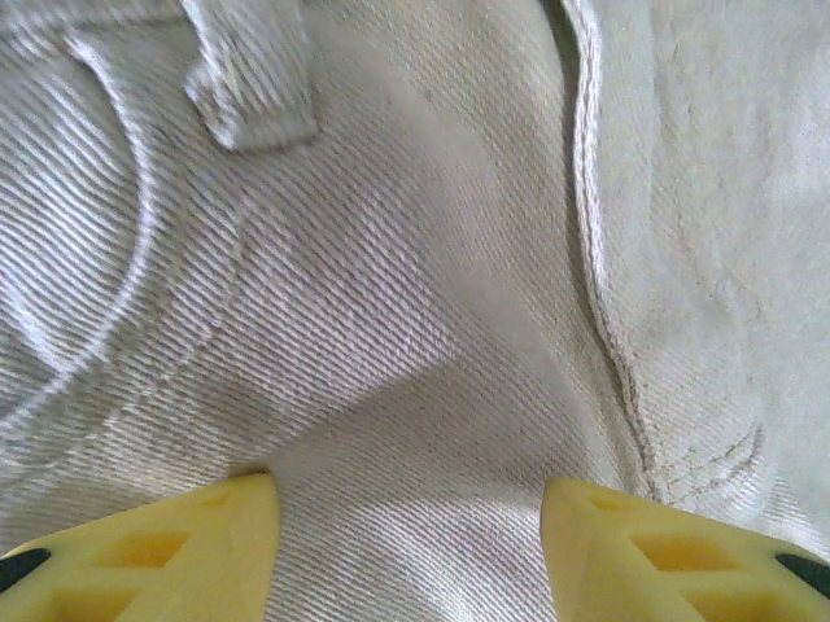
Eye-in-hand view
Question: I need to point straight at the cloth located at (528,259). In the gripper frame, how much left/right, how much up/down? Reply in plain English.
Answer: It's 2.1 cm to the right and 4.0 cm up in the gripper's frame.

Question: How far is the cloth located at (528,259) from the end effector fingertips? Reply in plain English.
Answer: I'd put it at 4.9 cm.

